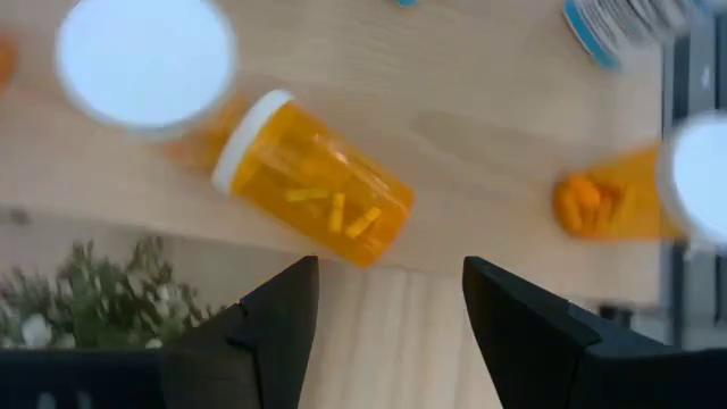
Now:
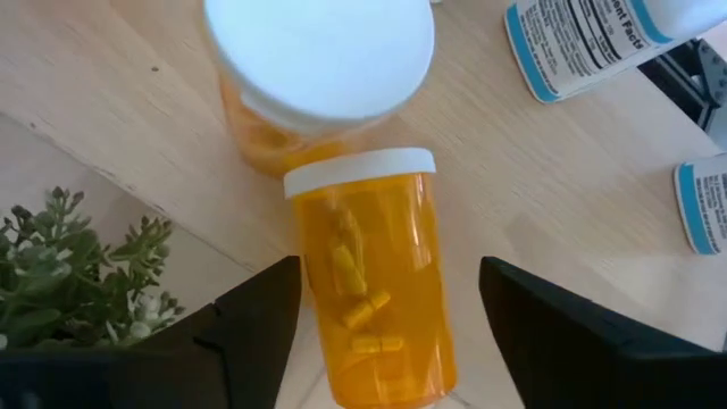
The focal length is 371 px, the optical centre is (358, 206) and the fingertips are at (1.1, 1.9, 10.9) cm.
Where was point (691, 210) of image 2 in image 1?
[582, 29]
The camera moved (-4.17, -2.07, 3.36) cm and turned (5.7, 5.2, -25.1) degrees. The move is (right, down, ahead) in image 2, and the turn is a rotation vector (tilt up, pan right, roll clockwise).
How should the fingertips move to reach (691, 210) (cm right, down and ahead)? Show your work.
Same point in image 1: (582, 29)
Lens distortion: small
Corrected for the turn = (582, 29) rotated by (-5.7, -5.2, 25.1) degrees = (575, 173)
Disparity in x = 575 - 691 = -116 px
Pixels from centre = 575 - 358 = 217 px
Depth = (focal length · move right - pixels from centre · move ahead) / disparity = (371 · (-4.17) - 217 · 3.36) / (-116) = (-1547.07 - 729.12) / (-116) = -2276.19 / (-116) = 19.6 cm
Right of the camera ≈ 17.8 cm
Down from the camera ≈ 0.2 cm
Offset = (right, down, depth) - fingertips = (17.8, 0.2, 19.6) - (1.1, 1.9, 10.9) = (16.7, -1.7, 8.7) cm
Between the fingers? no
